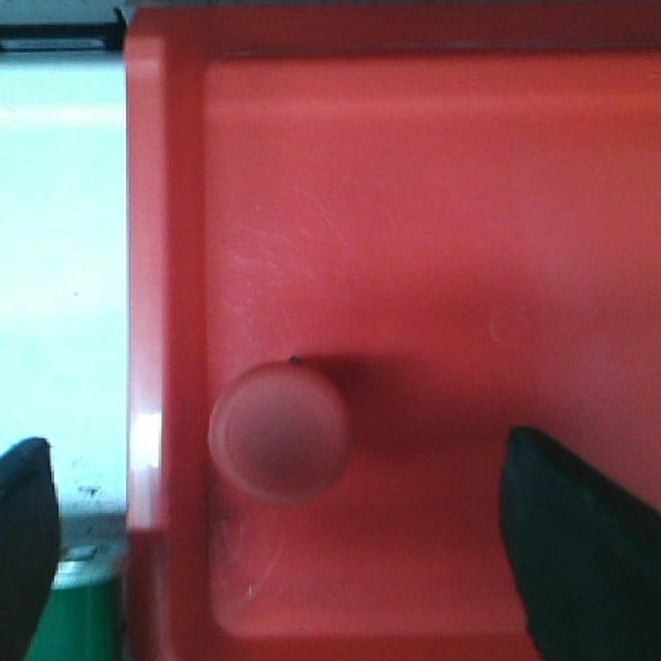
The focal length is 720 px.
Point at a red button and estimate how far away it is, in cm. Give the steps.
Location: (279, 430)
Edge pixels: (229, 480), (335, 390)
Apparent size = sqrt((335 - 229)^2 + (480 - 390)^2) = 139 px
Physical size: about 3.6 cm
Distance from the camera = focal length * physical size / apparent size = 720 * 3.6 / 139 = 18.6 cm
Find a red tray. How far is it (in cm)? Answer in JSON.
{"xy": [472, 178], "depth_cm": 27.4}
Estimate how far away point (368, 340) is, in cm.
26.7
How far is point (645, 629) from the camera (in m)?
0.075
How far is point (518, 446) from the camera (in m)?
0.109
